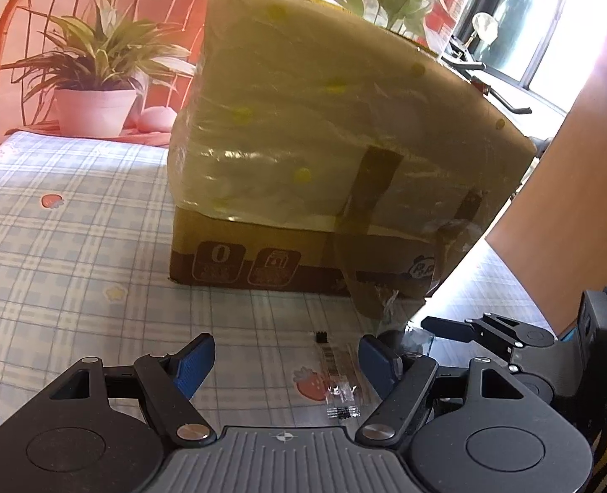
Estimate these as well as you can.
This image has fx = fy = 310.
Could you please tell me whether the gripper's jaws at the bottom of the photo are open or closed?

Open

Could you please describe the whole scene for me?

A cardboard box partly covered with yellowish plastic and brown tape sits on a checked tablecloth, with a small clear packet lying in front of it. A black gripper fills the bottom of the view, and another black device is at the right. Behind the box are a plant in a pink pot, a pinkish backdrop and a bright window.

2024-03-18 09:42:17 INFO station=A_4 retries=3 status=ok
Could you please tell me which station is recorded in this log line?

The station recorded is A_4.

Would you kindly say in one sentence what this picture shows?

A black robotic gripper is held over a checked tablecloth, facing a cardboard box partly covered in yellowish plastic and tape.

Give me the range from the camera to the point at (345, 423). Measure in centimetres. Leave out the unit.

20.1

